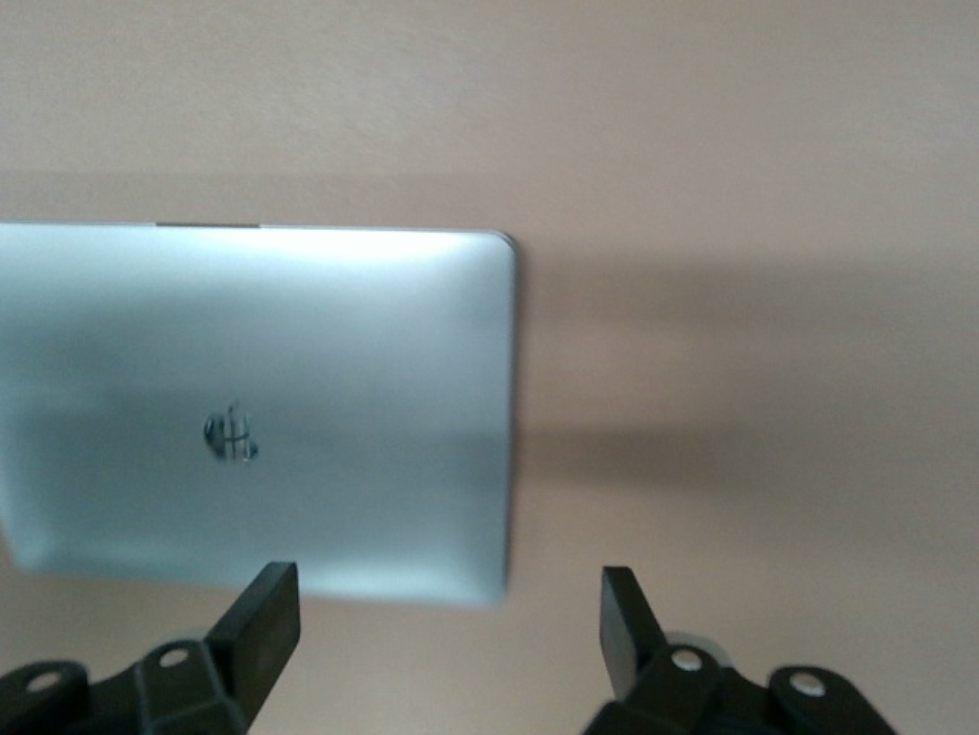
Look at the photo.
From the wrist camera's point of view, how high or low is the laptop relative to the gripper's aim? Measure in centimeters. 2.6 centimeters up
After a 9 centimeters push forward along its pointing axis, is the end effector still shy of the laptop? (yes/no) Yes
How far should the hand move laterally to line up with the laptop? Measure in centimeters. 12.8 centimeters to the left
